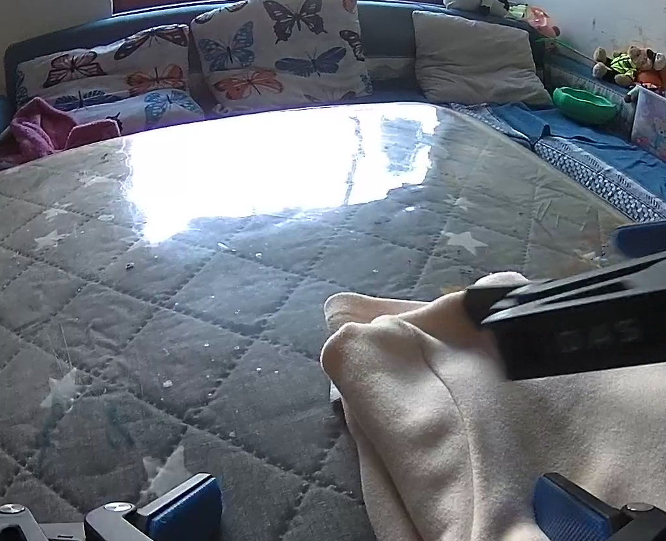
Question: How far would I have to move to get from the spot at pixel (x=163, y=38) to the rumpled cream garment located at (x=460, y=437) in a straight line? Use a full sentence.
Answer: A straight line from the spot at pixel (x=163, y=38) to the rumpled cream garment located at (x=460, y=437) would be 65.8 inches long.

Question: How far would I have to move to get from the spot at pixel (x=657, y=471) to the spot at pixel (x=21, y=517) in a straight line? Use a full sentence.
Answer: A straight line from the spot at pixel (x=657, y=471) to the spot at pixel (x=21, y=517) would be 7.1 inches long.

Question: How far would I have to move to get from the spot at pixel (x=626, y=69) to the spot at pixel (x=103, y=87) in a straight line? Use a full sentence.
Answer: A straight line from the spot at pixel (x=626, y=69) to the spot at pixel (x=103, y=87) would be 78.8 inches long.

